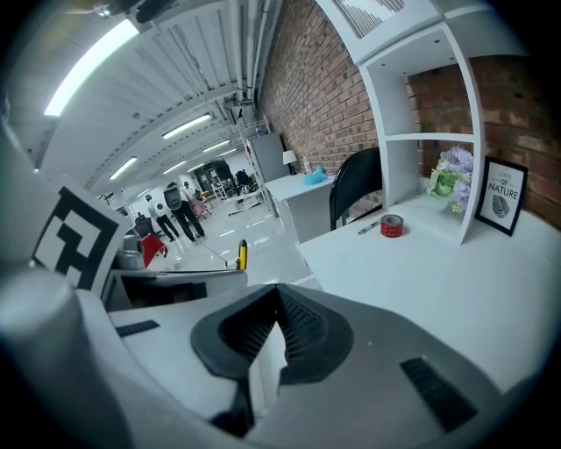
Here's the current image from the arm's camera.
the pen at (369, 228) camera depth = 355 mm
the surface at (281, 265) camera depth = 1392 mm
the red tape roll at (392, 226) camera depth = 283 mm
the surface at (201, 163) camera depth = 3885 mm
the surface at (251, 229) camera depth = 2440 mm
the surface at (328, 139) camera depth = 1014 mm
